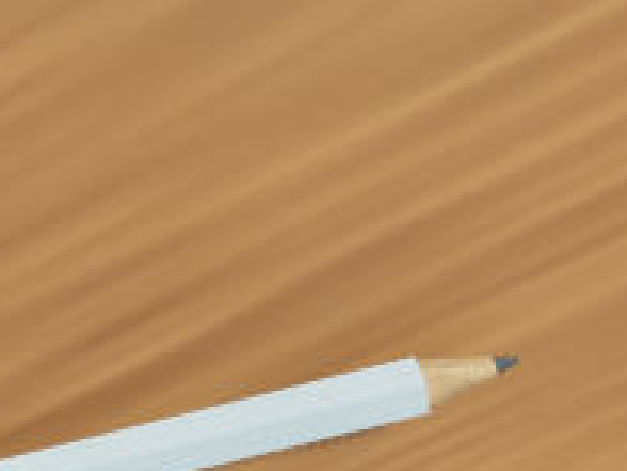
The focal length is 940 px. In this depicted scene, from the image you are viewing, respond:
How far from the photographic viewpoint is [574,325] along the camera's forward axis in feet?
0.38

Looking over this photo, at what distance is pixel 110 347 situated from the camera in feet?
0.33

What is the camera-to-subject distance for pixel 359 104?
10.0 cm

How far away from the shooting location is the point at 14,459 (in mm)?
99
